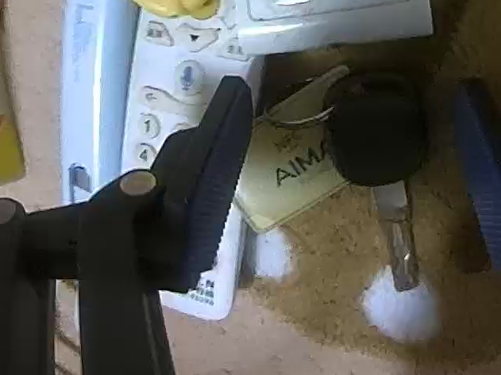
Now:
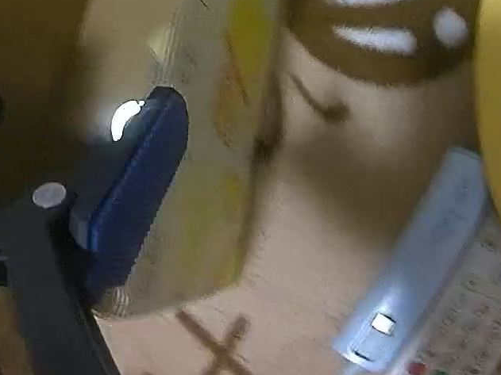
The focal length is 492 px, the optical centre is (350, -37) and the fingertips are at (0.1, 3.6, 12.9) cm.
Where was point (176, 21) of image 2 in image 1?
out of view
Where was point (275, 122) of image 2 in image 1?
out of view
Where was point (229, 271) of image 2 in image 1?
[5, 160]
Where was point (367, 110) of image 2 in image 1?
out of view
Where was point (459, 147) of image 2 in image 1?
out of view
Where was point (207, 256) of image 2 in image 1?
out of view
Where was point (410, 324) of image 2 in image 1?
[96, 173]
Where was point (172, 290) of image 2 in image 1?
out of view
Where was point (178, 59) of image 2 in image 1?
out of view
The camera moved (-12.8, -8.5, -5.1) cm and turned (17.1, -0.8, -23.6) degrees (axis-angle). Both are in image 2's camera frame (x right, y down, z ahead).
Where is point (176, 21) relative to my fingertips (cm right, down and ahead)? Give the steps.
In image 1: out of view, so can't triangulate
Depth ≈ 15.7 cm
Right of the camera ≈ -5.8 cm
Down from the camera ≈ 1.9 cm
From the fingertips = (right, down, depth) - fingertips = (-5.8, 1.9, 15.7) - (0.1, 3.6, 12.9) = (-5.9, -1.7, 2.8) cm
Between the fingers? no
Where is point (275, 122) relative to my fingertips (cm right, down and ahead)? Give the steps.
In image 1: out of view, so can't triangulate
Depth ≈ 24.3 cm
Right of the camera ≈ -3.9 cm
Down from the camera ≈ 8.2 cm
From the fingertips = (right, down, depth) - fingertips = (-3.9, 8.2, 24.3) - (0.1, 3.6, 12.9) = (-4.0, 4.6, 11.4) cm
Between the fingers? no
